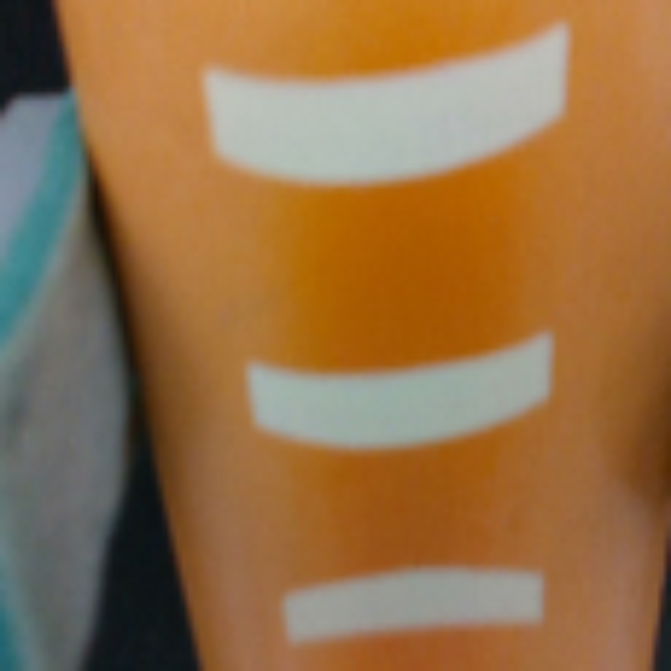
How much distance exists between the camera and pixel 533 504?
0.066m

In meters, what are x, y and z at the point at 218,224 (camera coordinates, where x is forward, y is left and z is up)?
(0.057, 0.009, 0.007)

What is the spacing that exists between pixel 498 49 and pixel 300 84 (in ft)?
0.046

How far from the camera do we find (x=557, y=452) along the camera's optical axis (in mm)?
64

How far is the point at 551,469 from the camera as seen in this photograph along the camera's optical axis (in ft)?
0.213

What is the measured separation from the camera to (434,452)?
6.2 cm

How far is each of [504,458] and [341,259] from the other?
0.021 meters

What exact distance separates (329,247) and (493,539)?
2.7cm

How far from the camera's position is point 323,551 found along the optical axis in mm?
68

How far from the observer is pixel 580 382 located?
6.2 centimetres

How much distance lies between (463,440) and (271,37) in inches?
1.18

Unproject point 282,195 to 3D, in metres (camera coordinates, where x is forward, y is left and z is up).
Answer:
(0.055, 0.004, 0.008)

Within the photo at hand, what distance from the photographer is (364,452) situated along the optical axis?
0.062 m

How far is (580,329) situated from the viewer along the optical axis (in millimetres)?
60

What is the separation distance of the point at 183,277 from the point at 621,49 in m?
0.037

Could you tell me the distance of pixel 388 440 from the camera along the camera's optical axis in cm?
6.2

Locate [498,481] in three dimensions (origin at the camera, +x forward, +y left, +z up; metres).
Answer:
(0.064, -0.015, -0.010)
